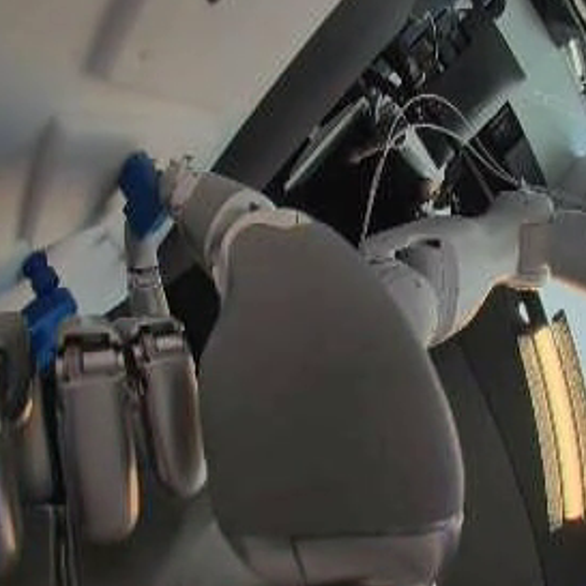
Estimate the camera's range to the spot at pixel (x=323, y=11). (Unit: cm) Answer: 16.1 centimetres
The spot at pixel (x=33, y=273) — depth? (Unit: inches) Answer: 3.8 inches
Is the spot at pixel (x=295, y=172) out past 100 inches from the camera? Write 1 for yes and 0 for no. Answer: 0
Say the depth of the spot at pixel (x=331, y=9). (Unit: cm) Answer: 16.7 centimetres
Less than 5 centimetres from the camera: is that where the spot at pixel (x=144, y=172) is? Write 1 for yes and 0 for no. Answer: 0
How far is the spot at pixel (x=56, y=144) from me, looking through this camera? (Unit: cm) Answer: 6.6 centimetres
